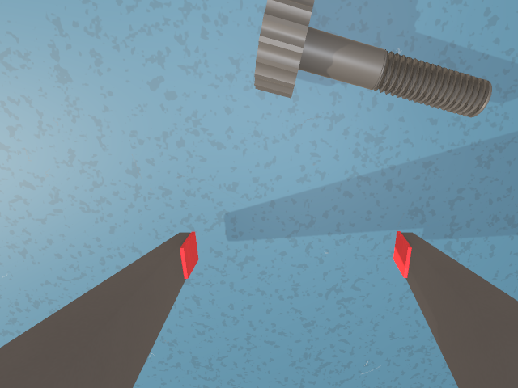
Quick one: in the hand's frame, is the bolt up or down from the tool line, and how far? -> up 3.3 in
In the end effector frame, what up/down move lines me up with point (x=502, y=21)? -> up 4.1 in
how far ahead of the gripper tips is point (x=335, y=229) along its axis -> 0.6 in
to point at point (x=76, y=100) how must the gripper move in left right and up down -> left 4.0 in and up 2.8 in
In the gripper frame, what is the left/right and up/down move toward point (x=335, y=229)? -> right 0.9 in and up 0.1 in
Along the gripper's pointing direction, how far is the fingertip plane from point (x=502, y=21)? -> 0.6 in
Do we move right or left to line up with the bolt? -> right
